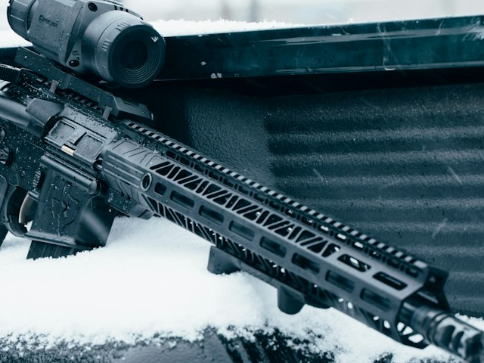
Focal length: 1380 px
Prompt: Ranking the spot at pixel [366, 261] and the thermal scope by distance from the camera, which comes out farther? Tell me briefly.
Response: the thermal scope

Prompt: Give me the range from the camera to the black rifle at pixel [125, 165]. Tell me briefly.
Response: Around 1.34 m.

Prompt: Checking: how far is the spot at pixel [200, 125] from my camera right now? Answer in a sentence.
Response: The depth is 1.46 m.

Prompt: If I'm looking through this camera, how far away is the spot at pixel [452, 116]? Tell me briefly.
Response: 1.34 m from the camera.

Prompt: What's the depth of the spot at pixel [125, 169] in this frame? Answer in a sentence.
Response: The depth is 1.34 m.

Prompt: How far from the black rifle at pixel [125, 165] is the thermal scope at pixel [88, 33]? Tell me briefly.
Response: ~0.15 m

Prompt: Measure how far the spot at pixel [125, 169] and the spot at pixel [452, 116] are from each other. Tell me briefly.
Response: Straight line: 0.32 m.

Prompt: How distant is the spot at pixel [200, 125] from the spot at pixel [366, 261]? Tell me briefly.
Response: Around 0.34 m.

